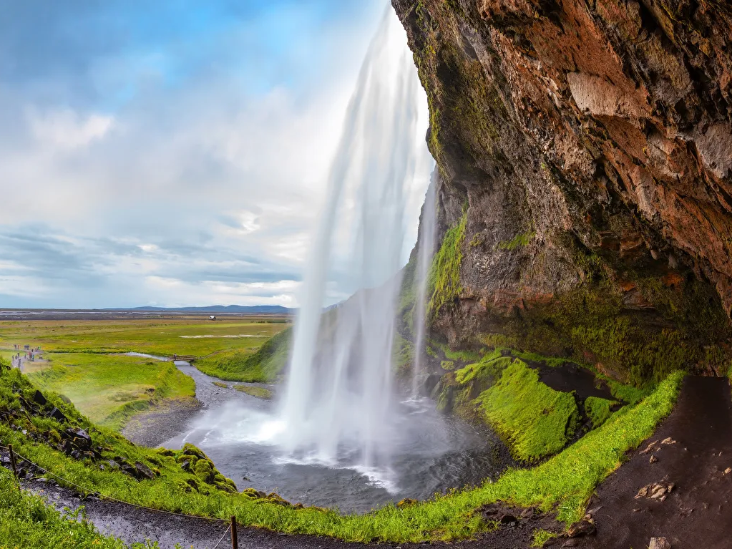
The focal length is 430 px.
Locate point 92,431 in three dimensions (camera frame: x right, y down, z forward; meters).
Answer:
(-12.61, 7.24, 19.80)

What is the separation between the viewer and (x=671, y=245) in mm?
18501

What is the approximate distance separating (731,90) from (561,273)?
20427 millimetres

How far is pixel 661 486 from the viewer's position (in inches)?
497

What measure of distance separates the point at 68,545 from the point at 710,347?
27.9 meters

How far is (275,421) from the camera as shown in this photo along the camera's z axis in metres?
34.1

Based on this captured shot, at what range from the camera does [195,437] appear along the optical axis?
2992 centimetres

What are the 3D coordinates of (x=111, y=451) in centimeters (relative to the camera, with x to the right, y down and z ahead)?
(-1085, 756, 1832)

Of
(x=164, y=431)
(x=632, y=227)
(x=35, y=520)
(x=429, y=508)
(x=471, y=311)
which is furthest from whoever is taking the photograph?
(x=471, y=311)

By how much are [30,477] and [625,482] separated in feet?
63.2

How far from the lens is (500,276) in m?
33.8

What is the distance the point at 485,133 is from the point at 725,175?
19.1 metres

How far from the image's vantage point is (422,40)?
26036 millimetres

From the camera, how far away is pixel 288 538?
12543mm

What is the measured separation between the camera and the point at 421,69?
2792 cm

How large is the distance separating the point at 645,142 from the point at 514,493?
41.3 ft

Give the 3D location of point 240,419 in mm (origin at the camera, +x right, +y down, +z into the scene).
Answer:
(-10205, 11857, 34875)

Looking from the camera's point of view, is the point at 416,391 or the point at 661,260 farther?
the point at 416,391

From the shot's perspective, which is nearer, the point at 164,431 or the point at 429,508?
the point at 429,508

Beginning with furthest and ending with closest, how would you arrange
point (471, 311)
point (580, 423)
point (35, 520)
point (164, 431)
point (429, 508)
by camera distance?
1. point (471, 311)
2. point (164, 431)
3. point (580, 423)
4. point (429, 508)
5. point (35, 520)

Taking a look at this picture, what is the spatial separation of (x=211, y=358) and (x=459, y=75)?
57.1 m

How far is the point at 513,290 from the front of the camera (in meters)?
32.4

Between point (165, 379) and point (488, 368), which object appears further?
point (165, 379)
